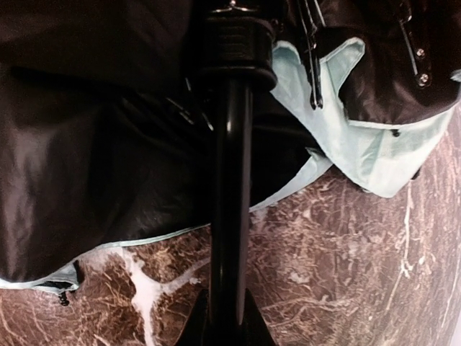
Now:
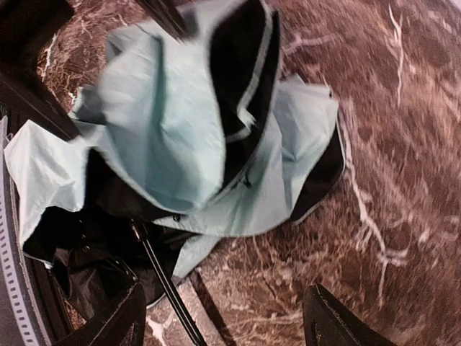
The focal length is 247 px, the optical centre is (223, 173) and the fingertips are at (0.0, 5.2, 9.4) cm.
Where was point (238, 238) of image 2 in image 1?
[332, 182]
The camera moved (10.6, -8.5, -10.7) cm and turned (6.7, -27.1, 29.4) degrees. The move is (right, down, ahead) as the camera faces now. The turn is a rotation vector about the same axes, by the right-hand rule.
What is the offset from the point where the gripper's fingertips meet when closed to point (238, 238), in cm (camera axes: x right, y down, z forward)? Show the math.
In image 1: (332, 182)
Lens distortion: small
Corrected for the turn = (332, 182) rotated by (-6.7, 27.1, -29.4) degrees = (512, 103)
Parallax in x = 512 - 238 = 274 px
Pixels from centre = 512 - 223 = 289 px
Depth = (focal length * move right - pixels from centre * move ahead) / parallax = (247 * 10.6 - 289 * (-10.7)) / 274 = (2618.2 - (-3092.3)) / 274 = 5710.5 / 274 = 20.8 cm
Right of the camera = (x - centre x) * depth / focal length = (238 - 223) * 20.8 / 247 = 1.3 cm
Down from the camera = (y - centre y) * depth / focal length = (238 - 173) * 20.8 / 247 = 5.5 cm
Offset = (right, down, depth) - fingertips = (1.3, 5.5, 20.8) - (0.0, 5.2, 9.4) = (1.3, 0.3, 11.4) cm
Would the fingertips close on that exact spot? no
